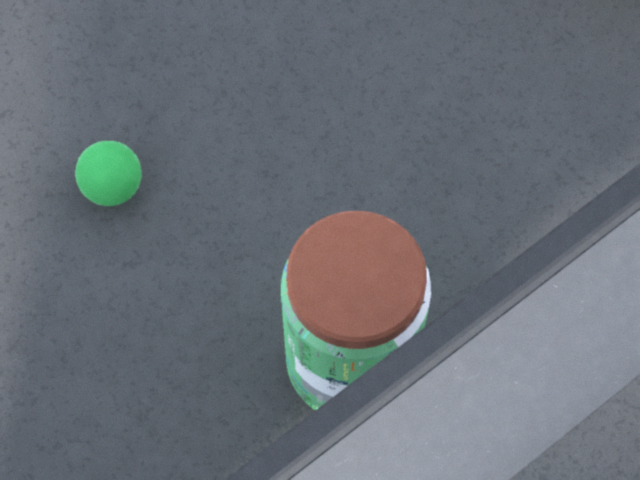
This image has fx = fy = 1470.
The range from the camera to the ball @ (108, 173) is 87.5 cm.
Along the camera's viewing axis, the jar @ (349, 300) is 73.4 cm out.
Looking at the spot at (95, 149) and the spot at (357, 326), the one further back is the spot at (95, 149).
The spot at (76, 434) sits 85.2 cm from the camera.
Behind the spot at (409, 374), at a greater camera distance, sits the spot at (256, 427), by 48.1 cm.
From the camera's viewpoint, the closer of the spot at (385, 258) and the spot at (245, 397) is the spot at (385, 258).
